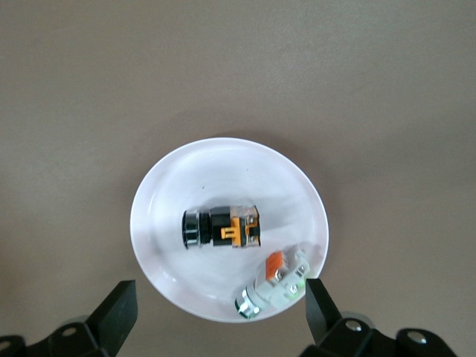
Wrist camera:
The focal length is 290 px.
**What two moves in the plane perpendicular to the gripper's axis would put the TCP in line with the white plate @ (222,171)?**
Left 0.2 inches, up 2.2 inches

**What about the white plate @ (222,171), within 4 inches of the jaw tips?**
No

